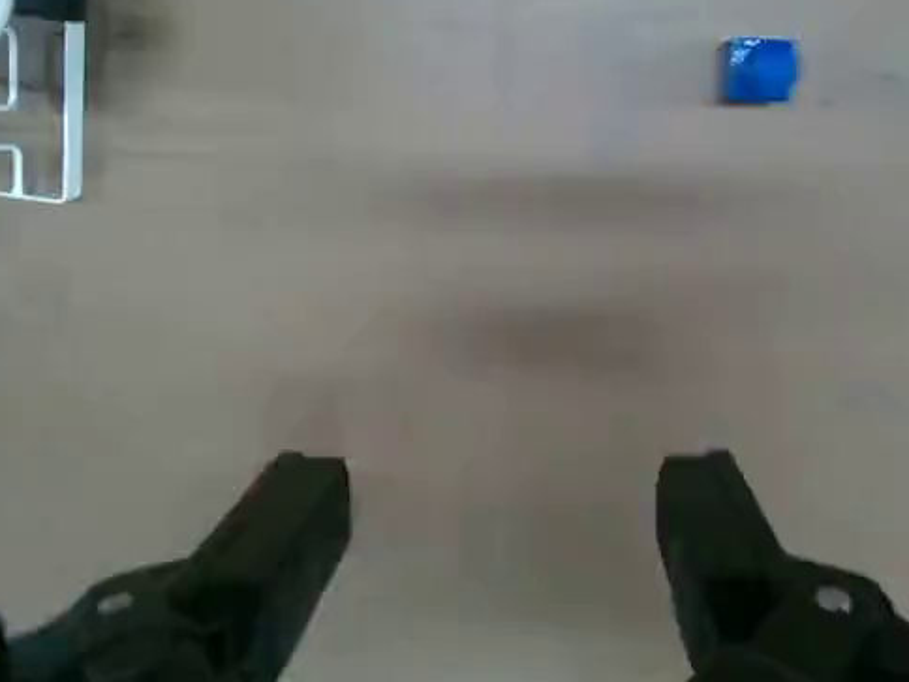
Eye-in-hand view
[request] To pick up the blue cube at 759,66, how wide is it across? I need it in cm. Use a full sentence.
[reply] The breadth of the blue cube at 759,66 is about 4.0 cm.
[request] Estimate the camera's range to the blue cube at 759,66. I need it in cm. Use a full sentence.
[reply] Measured from the camera, the blue cube at 759,66 is 36.0 cm away.
